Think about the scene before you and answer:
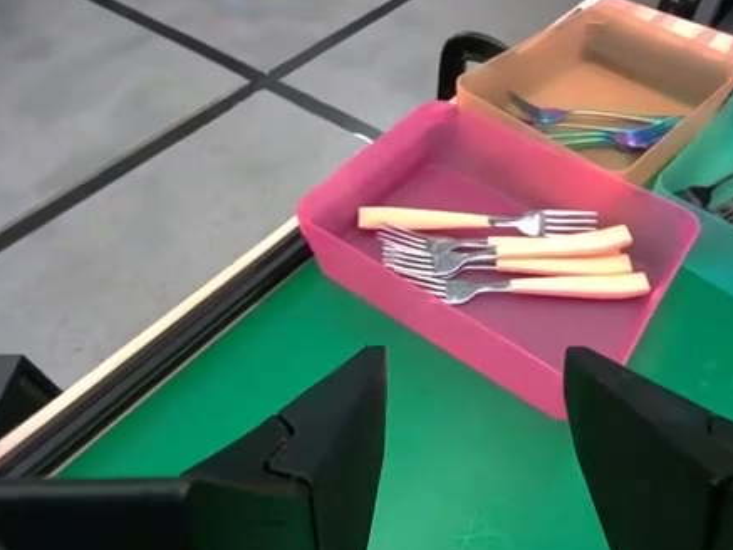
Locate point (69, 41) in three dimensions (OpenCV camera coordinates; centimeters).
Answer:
(-123.9, -98.5, 242.1)

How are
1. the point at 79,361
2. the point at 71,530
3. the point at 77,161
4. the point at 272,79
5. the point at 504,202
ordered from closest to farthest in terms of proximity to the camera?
the point at 71,530, the point at 504,202, the point at 79,361, the point at 77,161, the point at 272,79

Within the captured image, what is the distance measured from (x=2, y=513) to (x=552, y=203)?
47.7cm

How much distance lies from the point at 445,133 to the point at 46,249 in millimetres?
1550

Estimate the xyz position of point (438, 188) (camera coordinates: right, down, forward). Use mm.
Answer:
(69, -81, 508)

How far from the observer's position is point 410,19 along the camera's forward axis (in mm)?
2427

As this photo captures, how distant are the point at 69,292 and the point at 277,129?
84.8 centimetres

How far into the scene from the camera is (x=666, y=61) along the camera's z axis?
58.4cm

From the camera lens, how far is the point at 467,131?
0.491m

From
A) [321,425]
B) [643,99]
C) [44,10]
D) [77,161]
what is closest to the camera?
[321,425]

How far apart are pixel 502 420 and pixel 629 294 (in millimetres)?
148

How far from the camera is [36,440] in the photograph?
1.199ft

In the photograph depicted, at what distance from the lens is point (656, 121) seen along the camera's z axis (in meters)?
0.554

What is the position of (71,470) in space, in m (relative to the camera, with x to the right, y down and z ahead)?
(-0.188, 0.125, 0.368)

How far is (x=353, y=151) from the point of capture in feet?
6.130

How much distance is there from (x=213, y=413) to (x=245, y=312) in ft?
0.275

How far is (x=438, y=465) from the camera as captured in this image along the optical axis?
0.349 metres

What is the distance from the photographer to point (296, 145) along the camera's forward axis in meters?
1.908

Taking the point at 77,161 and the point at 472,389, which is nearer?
the point at 472,389

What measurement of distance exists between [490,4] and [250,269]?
250.0cm

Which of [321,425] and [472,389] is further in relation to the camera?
[472,389]

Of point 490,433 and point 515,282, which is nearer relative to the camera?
point 490,433

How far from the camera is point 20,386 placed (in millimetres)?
756
